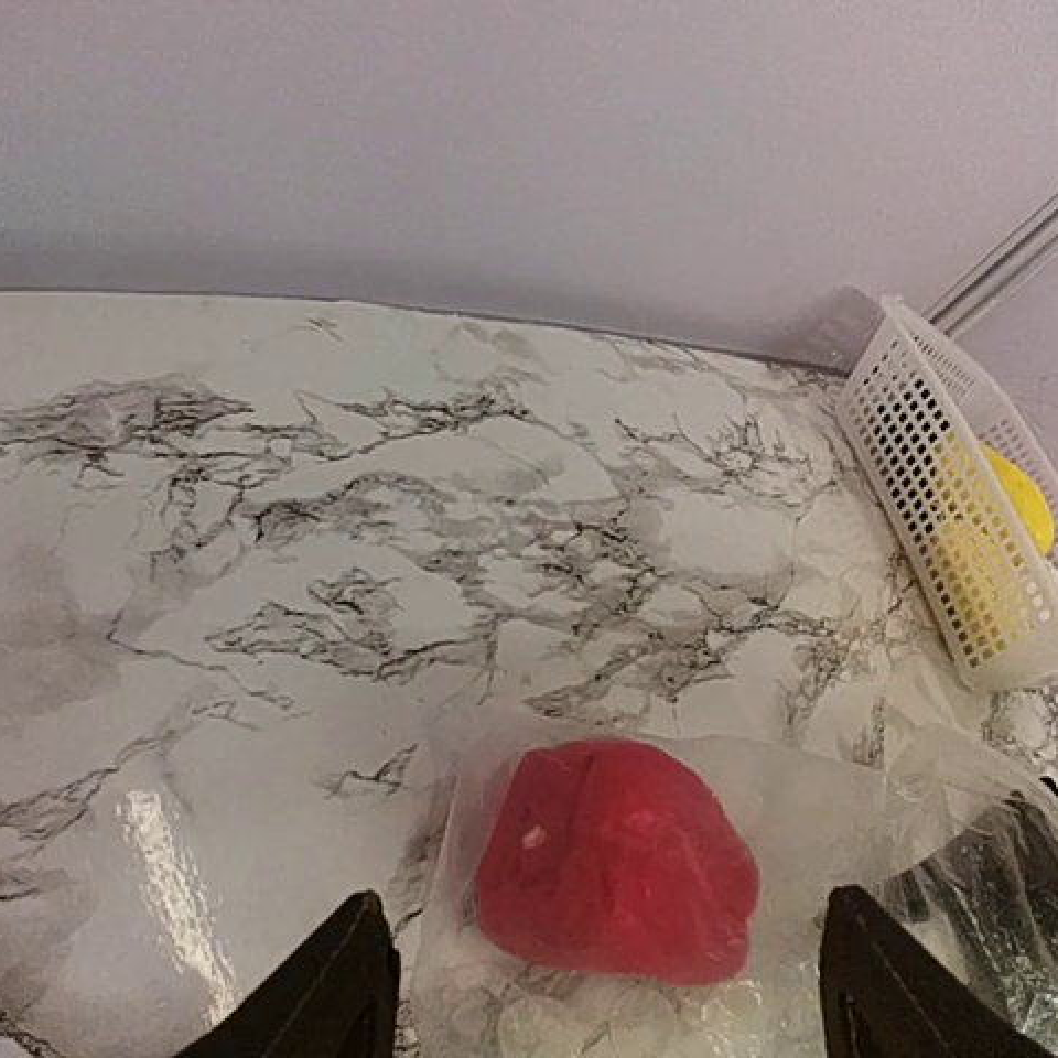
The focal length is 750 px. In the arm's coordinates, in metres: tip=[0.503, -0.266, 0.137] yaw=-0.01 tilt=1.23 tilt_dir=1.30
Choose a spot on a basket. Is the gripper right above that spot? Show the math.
Basket: pixel (1030, 618)
Where the gripper would land: (340, 989)
Gap right in the picture ≈ 0.377 m
Gap up in the picture ≈ 0.224 m
Picture right, in the arm's axes = (cos(yaw), sin(yaw)) = (cos(-0.01), sin(-0.01)) = (1.000, -0.010)
Picture up, in the arm's axes = (-sin(yaw), cos(yaw)) = (0.010, 1.000)
Move = gap right × picture right + gap up × picture up = 0.377 × (1.000, -0.010) + 0.224 × (0.010, 1.000) = (0.379, 0.220) m
Target = tip + move = (0.503, -0.266) + (0.379, 0.220) = (0.882, -0.046) m
Length of the move = √(0.379² + 0.220²) = 0.438 m
Lined up (within 0.02 m)? 0.438 ≥ 0.02, so no
